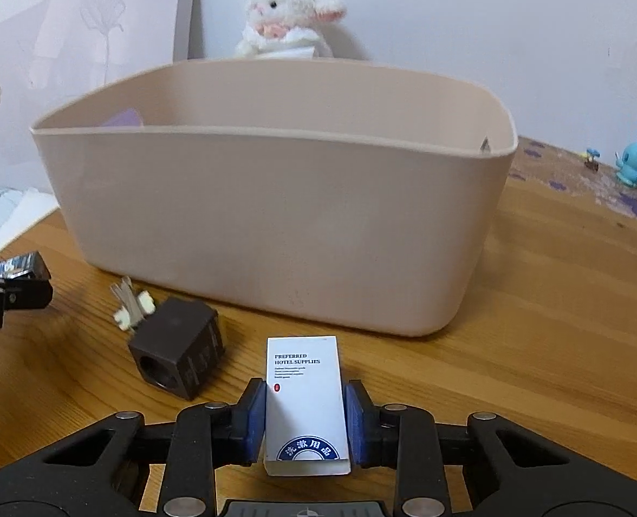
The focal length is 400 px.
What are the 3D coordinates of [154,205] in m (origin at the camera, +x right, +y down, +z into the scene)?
(-0.085, -0.029, 0.198)

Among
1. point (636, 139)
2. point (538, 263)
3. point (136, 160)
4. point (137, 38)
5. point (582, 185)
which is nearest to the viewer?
point (136, 160)

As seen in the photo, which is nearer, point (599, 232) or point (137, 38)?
point (599, 232)

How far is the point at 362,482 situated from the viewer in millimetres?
158

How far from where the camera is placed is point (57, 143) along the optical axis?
0.189 metres

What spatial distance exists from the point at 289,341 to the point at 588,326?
221mm

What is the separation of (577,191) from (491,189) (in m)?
0.359

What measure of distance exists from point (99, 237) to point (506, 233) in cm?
31.8

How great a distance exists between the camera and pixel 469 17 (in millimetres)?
501

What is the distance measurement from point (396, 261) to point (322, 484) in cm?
10.6

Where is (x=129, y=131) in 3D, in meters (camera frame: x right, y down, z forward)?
(-0.088, -0.061, 0.169)

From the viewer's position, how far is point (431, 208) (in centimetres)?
16.3

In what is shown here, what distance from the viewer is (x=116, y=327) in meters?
0.231

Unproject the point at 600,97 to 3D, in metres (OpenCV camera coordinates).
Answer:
(0.433, -0.261, 0.476)

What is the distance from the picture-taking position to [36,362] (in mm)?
203

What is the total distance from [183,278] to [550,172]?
0.460m

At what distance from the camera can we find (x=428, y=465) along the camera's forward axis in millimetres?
68

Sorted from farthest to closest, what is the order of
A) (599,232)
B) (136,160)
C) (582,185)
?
(582,185)
(599,232)
(136,160)

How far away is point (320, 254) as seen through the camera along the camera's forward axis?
0.627 feet

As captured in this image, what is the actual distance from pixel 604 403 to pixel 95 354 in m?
0.309

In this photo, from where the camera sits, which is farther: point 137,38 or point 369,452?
point 137,38

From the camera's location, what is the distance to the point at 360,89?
32.4cm
